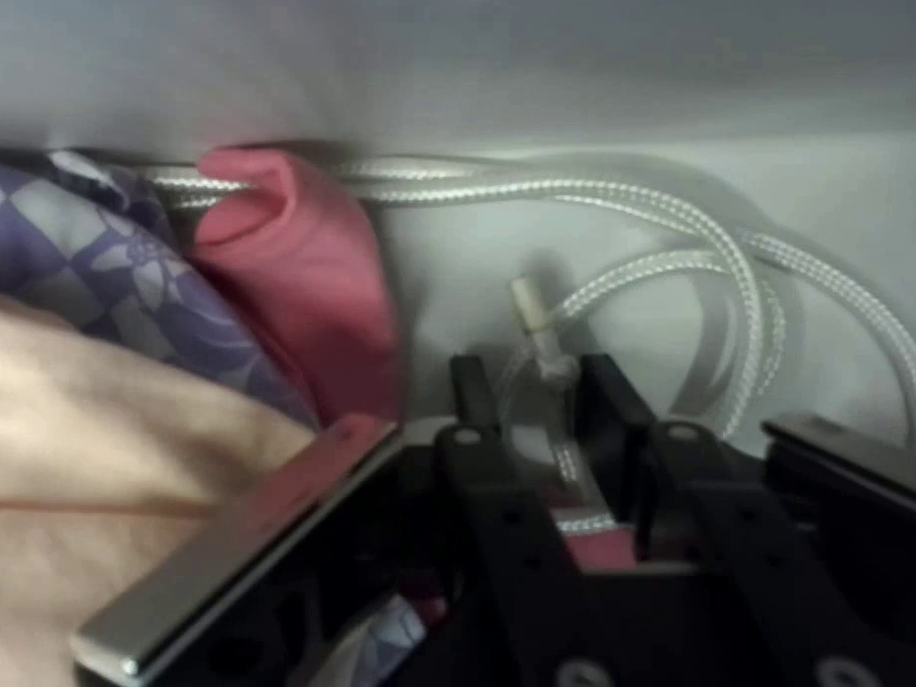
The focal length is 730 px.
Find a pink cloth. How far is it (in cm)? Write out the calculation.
Position in the image: (283, 238)
Edges: (213, 152), (399, 388)
Apparent size = √((399 - 213)² + (388 - 152)²) = 300 px
Real size ≈ 7.0 cm
Depth = focal length · real size / apparent size = 730 · 7.0 / 300 = 17.0 cm
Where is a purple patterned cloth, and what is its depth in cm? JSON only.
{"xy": [54, 238], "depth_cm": 15.4}
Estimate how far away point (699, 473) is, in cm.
11.4
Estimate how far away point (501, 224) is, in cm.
18.6
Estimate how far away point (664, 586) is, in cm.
9.1
